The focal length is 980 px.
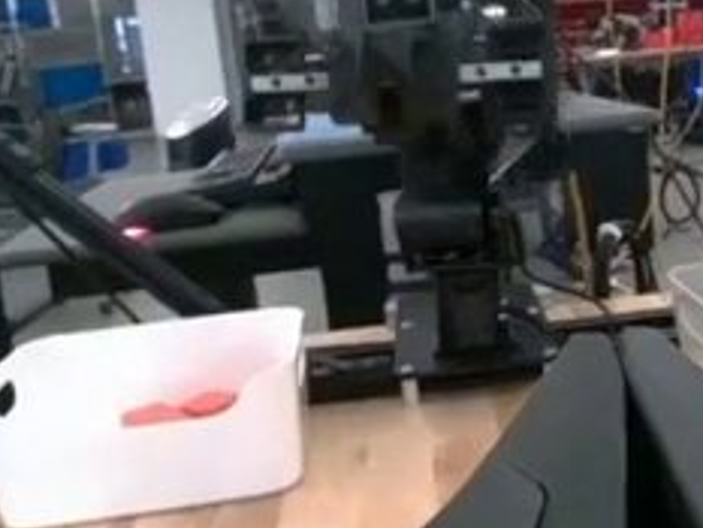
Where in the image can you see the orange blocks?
(176,411)

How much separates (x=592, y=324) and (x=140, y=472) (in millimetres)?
376

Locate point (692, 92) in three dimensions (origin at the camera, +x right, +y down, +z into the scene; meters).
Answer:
(1.778, -0.896, 4.885)

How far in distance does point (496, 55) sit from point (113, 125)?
4450mm

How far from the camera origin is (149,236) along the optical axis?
1.16m

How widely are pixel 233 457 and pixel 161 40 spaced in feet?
14.46

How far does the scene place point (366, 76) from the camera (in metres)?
0.54

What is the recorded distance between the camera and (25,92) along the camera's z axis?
4625mm

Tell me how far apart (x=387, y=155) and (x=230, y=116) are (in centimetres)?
94.5

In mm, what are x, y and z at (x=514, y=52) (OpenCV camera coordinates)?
(98, -126, 575)

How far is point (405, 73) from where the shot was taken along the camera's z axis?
1.765 ft

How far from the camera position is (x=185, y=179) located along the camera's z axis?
1.40m

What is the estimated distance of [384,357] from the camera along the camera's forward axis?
0.78m

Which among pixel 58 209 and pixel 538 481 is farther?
pixel 58 209

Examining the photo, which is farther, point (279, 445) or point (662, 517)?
point (279, 445)

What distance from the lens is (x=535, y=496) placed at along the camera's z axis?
0.225 feet

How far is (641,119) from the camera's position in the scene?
1.16 meters

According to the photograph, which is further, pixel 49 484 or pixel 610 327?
pixel 610 327
